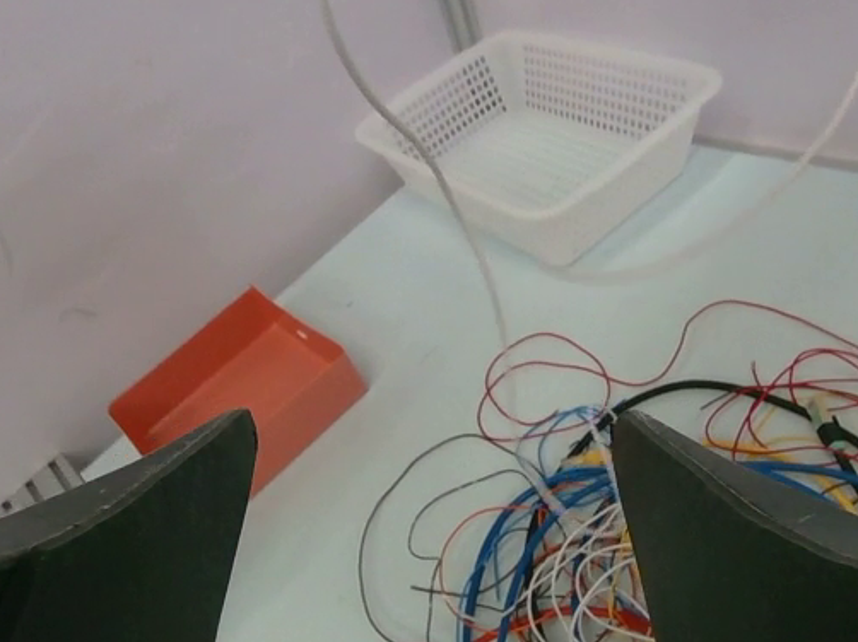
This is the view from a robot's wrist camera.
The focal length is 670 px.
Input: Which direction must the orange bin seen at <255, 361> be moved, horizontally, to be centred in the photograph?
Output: Right.
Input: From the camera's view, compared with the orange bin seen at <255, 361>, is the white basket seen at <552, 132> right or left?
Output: Right.
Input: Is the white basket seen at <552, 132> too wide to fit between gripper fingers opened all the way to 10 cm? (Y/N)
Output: Y.
